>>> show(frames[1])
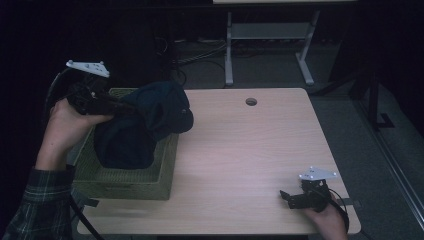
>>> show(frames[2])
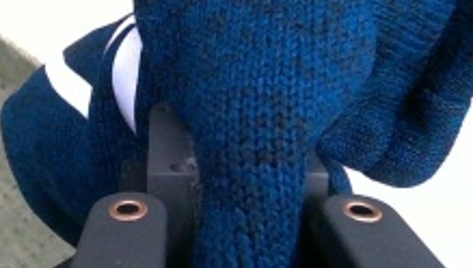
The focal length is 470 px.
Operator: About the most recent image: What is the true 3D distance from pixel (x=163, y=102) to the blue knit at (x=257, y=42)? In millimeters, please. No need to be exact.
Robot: Around 29 millimetres.
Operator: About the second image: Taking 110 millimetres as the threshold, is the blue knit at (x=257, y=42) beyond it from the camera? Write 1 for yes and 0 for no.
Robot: 0
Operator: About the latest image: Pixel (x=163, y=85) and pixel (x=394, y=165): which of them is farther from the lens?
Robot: Pixel (x=394, y=165).
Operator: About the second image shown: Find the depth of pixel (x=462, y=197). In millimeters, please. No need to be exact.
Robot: Around 442 millimetres.
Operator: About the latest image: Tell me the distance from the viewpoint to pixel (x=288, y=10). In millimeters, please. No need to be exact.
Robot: Around 82 millimetres.
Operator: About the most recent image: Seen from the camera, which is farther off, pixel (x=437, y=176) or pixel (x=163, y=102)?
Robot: Pixel (x=437, y=176).
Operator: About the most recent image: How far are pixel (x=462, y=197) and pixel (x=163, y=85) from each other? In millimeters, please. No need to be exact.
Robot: Around 412 millimetres.
